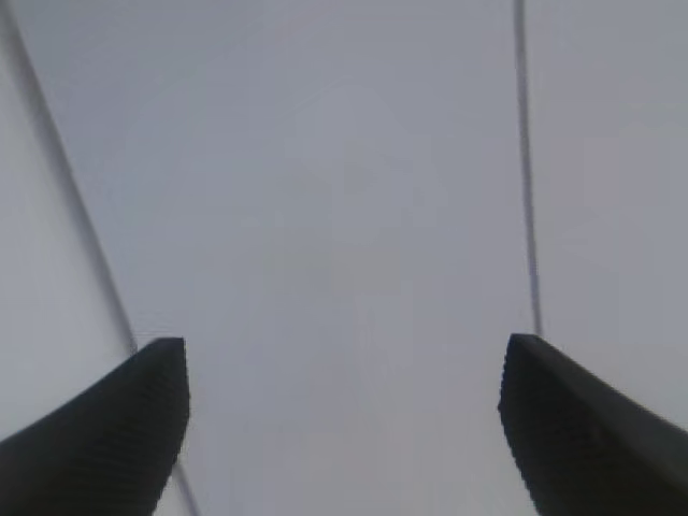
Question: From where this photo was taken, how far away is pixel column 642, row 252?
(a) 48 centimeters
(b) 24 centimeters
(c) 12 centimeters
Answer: (a)

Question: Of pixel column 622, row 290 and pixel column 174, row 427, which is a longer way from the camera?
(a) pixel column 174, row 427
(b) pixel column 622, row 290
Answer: (b)

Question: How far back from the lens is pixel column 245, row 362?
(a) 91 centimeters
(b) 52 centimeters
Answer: (b)

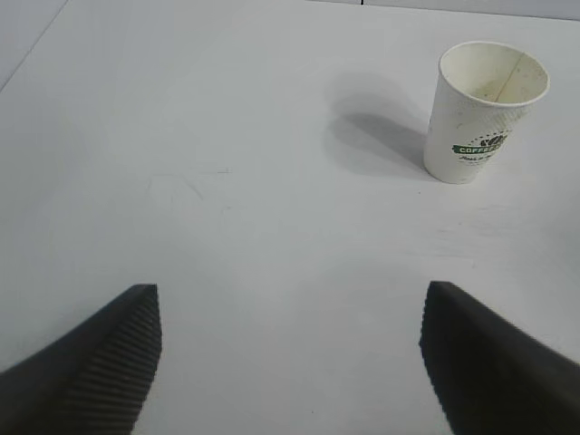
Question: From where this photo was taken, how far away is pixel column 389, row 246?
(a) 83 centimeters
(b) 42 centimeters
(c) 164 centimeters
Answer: (b)

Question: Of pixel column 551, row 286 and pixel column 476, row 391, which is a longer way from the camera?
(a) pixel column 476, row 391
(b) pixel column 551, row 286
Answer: (b)

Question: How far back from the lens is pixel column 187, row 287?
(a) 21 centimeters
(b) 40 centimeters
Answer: (b)

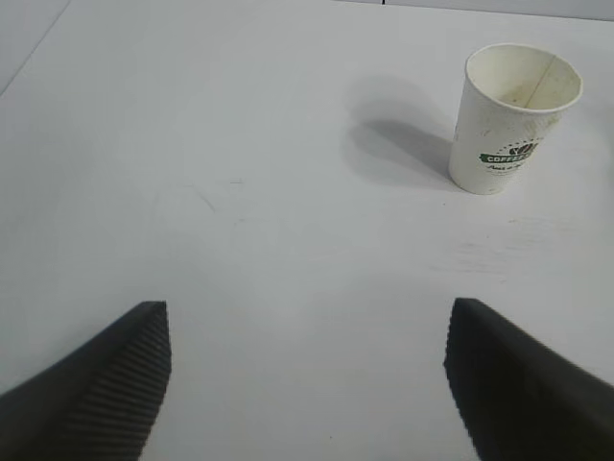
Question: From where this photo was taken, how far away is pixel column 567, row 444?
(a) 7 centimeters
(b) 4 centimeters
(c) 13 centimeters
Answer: (a)

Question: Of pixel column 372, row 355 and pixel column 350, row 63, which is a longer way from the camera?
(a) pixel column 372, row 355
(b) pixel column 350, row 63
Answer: (b)

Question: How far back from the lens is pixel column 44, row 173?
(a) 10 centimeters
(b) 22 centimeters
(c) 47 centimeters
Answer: (c)

